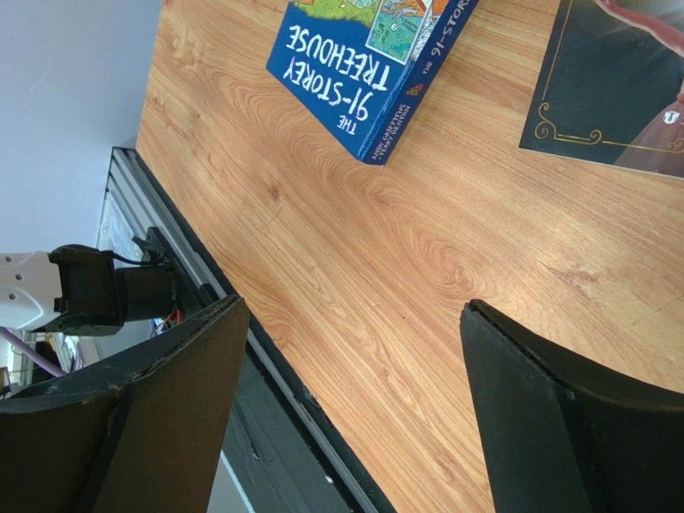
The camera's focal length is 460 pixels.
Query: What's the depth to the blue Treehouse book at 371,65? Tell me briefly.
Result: The camera is 28.2 centimetres from the blue Treehouse book at 371,65.
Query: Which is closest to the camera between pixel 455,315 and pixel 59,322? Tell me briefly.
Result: Pixel 455,315 sits closer.
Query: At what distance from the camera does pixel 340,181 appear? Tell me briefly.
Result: Pixel 340,181 sits about 34.4 centimetres away.
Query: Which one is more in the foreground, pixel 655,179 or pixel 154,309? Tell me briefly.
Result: Pixel 655,179 is closer to the camera.
